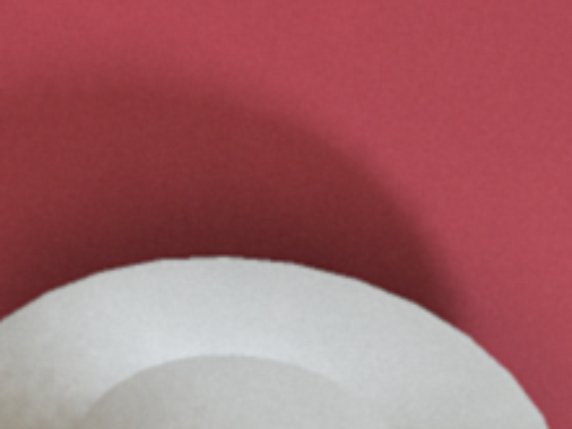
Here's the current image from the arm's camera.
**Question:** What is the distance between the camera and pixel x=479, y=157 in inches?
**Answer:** approximately 9.0 inches

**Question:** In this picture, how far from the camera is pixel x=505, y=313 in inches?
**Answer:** approximately 9.7 inches

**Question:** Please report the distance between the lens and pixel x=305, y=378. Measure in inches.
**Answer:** approximately 10.0 inches

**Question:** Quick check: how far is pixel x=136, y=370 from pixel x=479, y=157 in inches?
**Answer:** approximately 3.3 inches

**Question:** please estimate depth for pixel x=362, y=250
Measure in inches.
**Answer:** approximately 9.5 inches

